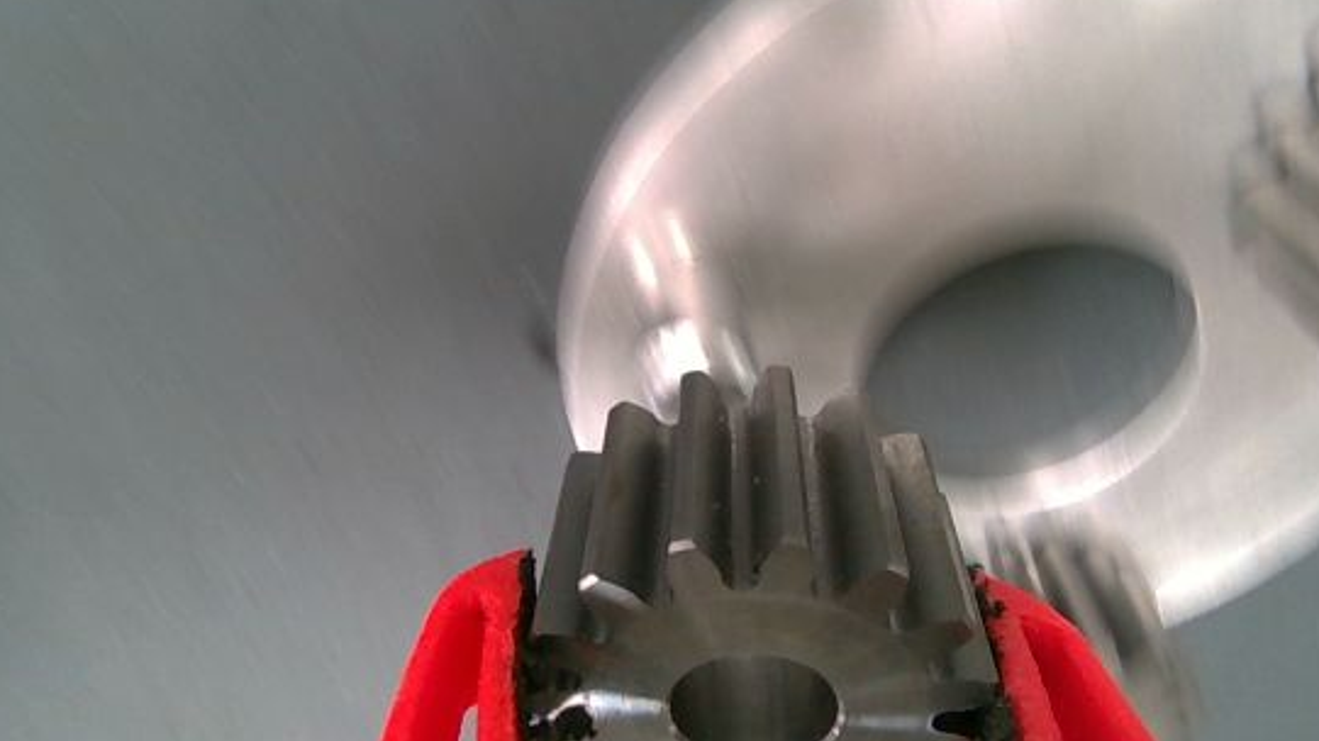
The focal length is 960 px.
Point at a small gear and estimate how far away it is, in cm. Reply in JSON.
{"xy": [761, 622], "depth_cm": 7.8}
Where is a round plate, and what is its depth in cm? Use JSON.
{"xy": [1015, 57], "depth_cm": 12.1}
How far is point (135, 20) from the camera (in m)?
0.12
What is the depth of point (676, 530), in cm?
7.6
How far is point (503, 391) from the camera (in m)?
0.15
